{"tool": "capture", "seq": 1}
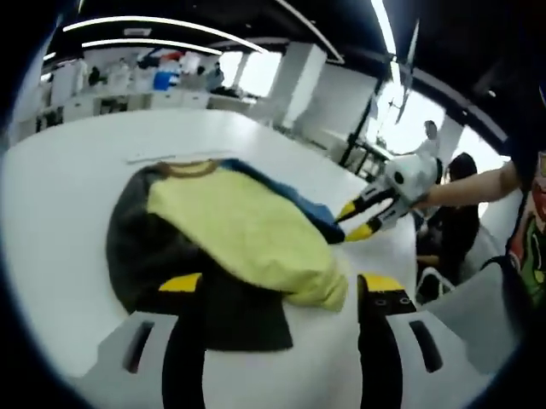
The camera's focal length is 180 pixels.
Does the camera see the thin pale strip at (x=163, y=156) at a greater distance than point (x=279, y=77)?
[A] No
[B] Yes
A
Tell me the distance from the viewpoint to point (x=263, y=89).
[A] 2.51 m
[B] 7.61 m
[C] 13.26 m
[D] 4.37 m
D
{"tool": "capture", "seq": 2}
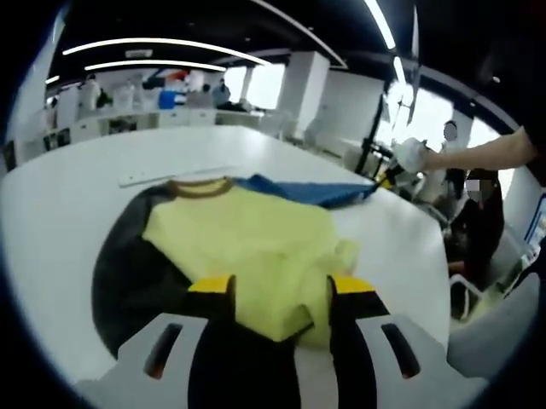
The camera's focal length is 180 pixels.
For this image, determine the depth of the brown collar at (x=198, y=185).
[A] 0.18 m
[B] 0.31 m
B
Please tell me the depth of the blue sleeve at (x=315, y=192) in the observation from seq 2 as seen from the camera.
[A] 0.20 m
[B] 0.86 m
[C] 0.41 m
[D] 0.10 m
C
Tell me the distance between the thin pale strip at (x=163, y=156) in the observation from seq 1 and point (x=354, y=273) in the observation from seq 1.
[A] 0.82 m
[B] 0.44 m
B
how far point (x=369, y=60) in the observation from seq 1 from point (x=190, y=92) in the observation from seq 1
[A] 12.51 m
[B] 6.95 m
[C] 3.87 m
C
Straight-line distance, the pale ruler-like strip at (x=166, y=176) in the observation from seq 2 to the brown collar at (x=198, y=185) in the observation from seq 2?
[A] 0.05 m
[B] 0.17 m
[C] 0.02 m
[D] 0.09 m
D
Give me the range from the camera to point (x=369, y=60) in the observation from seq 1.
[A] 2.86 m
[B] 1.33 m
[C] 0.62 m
A
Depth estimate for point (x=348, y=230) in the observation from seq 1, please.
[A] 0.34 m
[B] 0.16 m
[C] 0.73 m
A
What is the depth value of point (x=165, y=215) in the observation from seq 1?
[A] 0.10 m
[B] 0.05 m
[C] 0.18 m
C
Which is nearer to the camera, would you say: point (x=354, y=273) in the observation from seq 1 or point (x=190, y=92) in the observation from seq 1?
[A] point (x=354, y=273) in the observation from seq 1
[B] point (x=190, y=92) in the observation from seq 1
A
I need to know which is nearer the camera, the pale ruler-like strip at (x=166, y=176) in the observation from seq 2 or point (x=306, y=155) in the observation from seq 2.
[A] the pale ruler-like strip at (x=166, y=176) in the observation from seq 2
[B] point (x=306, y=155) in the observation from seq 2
A
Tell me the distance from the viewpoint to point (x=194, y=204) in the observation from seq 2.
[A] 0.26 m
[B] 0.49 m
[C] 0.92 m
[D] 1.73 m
A
